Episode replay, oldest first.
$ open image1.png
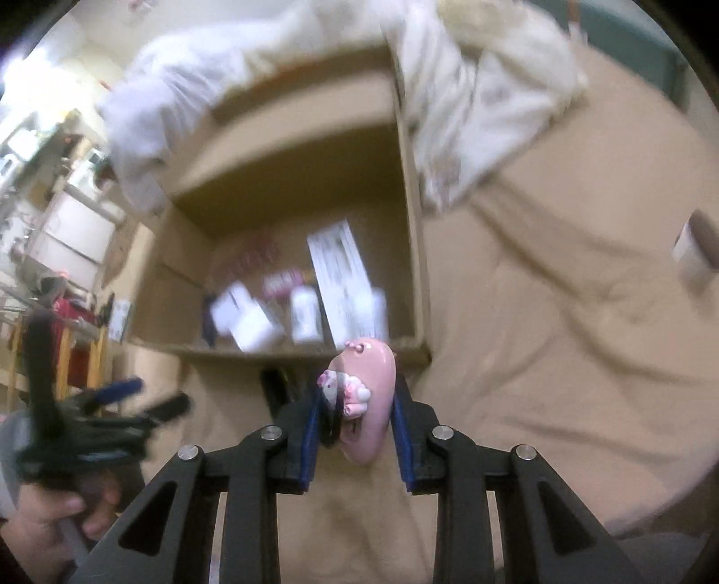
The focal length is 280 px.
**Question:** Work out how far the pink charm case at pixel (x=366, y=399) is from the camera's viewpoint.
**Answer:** Close to 10.1cm.

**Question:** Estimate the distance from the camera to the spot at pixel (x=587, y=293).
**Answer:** The camera is 17.3cm from the spot at pixel (x=587, y=293).

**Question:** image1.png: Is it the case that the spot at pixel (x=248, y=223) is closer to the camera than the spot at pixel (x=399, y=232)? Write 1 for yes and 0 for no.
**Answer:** 0

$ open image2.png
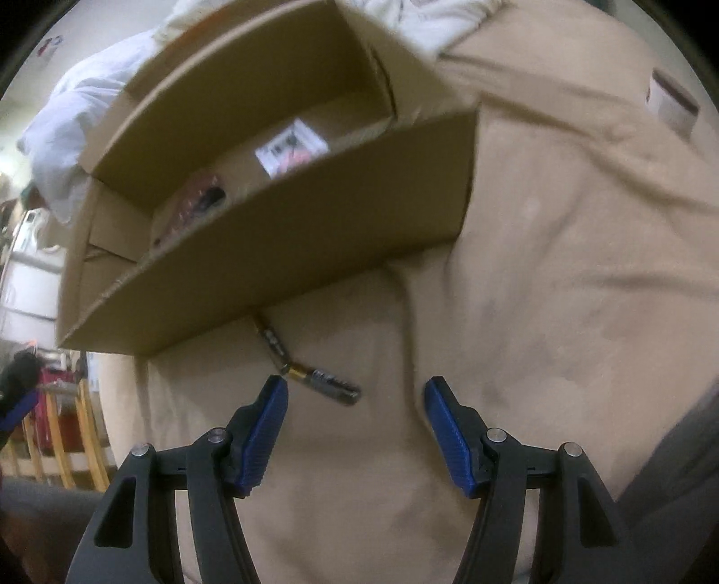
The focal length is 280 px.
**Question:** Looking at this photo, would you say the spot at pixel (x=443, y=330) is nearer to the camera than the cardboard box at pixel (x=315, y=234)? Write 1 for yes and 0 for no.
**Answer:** 0

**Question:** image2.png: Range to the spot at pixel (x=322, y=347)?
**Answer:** The camera is 15.1cm from the spot at pixel (x=322, y=347).

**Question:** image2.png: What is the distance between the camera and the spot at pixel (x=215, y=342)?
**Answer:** Roughly 17.5cm.

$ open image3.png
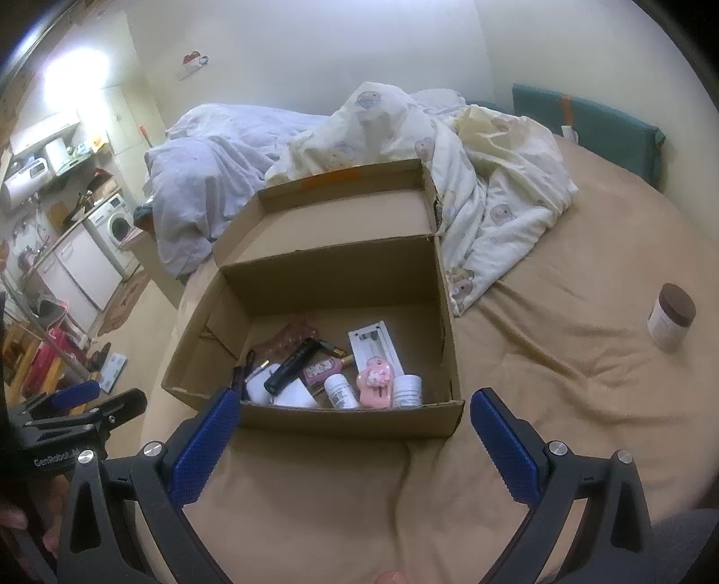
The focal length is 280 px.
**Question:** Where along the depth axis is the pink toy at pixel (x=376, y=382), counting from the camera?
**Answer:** About 25.4cm from the camera.

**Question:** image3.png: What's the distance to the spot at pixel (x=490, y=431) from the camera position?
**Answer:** 8.6cm from the camera.

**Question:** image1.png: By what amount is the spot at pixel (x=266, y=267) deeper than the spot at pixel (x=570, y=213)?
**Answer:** by 9.9cm

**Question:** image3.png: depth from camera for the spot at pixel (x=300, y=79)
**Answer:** Roughly 117.3cm from the viewpoint.

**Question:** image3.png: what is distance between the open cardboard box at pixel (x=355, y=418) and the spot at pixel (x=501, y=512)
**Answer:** Roughly 15.9cm.

